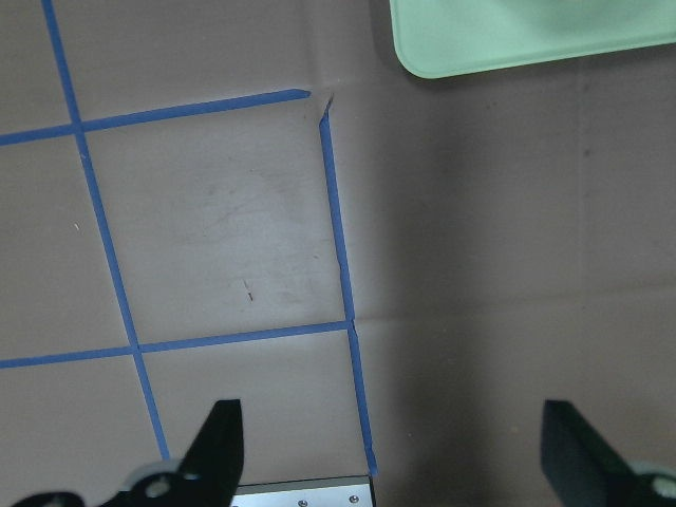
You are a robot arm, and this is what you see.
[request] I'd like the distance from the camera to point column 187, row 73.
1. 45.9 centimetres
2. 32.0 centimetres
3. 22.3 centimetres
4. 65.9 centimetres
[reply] 1
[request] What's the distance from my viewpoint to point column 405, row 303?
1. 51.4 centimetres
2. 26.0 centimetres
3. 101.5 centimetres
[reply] 1
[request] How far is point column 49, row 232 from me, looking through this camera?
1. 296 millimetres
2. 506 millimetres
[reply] 2
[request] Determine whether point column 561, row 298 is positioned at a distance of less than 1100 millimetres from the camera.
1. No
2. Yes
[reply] 2
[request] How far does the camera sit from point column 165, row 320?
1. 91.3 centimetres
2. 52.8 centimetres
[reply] 2
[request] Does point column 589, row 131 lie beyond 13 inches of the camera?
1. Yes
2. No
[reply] 1
